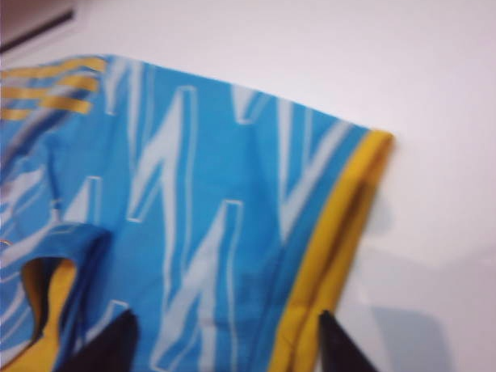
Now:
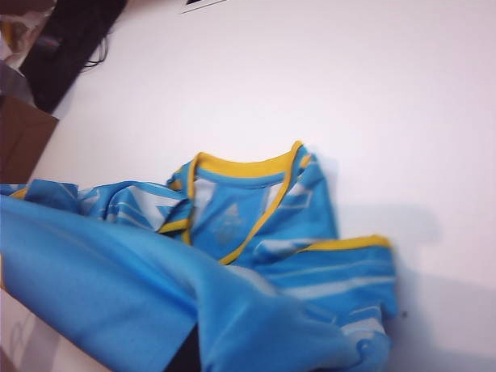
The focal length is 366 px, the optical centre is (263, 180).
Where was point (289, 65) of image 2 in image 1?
out of view
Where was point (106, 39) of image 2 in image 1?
out of view
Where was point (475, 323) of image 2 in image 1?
out of view
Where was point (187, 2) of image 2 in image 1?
out of view
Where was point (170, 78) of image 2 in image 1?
out of view
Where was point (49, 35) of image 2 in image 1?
out of view
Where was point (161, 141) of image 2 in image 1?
out of view
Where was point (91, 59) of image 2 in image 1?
out of view
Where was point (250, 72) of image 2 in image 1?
out of view
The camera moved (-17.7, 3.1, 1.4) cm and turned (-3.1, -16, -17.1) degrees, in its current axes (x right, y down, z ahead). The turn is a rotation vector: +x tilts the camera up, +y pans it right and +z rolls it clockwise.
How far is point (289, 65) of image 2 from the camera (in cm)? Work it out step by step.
Match in image 1: out of view, so can't triangulate
Depth ≈ 38.8 cm
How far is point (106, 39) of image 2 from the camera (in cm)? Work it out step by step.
Match in image 1: out of view, so can't triangulate
Depth ≈ 73.9 cm
